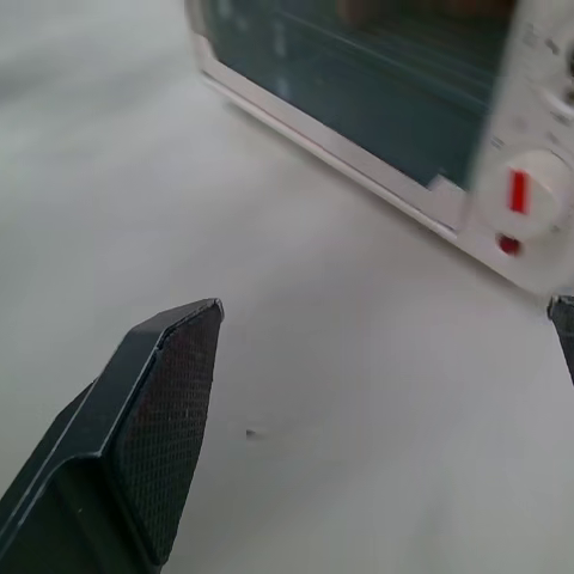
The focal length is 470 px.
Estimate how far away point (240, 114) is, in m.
0.393
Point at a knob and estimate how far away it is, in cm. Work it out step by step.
Location: (517, 193)
Endpoints: (486, 220), (570, 171)
Apparent size = sqrt((570 - 486)**2 + (220 - 171)**2) = 97 px
Real size ~ 4.1 cm
Depth = focal length * real size / apparent size = 470 * 4.1 / 97 = 19.9 cm
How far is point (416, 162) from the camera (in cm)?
25.1
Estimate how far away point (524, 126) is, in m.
0.184
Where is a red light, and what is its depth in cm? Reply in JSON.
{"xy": [508, 245], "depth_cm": 23.3}
